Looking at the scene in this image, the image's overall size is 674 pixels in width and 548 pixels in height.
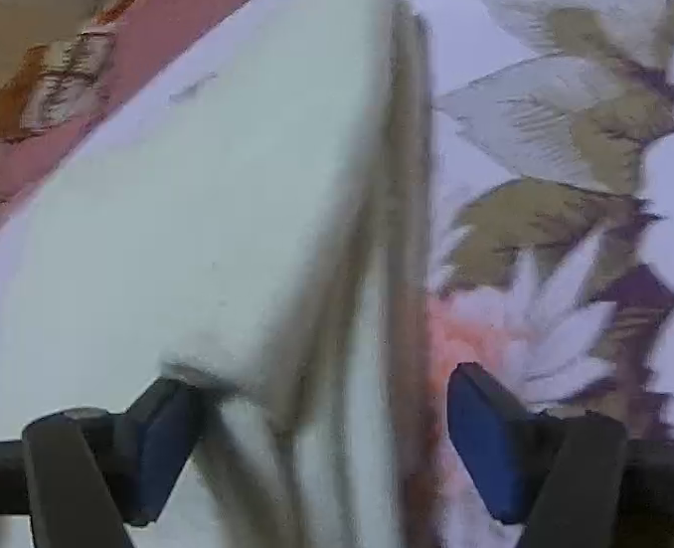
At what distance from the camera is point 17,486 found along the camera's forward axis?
0.277ft

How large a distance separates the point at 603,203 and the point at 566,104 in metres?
0.034

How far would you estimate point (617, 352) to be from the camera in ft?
0.436

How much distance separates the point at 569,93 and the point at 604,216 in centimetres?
4.0

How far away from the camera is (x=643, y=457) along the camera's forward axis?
87mm

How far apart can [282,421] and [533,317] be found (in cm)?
5.6

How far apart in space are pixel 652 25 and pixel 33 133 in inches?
72.57

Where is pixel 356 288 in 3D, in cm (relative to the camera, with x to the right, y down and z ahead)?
(0.4, 0.3, 15.5)

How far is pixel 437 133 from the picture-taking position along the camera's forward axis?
0.655 feet

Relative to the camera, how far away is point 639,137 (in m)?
0.150

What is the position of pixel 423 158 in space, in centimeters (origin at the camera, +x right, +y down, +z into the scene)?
(2.3, -3.1, 19.5)

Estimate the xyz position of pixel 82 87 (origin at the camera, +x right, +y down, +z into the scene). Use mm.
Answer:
(-651, -468, 1766)

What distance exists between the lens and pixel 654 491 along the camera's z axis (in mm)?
84

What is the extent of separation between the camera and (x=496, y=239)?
0.553 ft

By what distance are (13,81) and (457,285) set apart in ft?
6.597

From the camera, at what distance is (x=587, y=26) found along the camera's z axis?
0.585 feet

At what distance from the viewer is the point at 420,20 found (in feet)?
0.779

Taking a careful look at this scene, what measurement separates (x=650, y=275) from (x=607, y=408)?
0.027 m
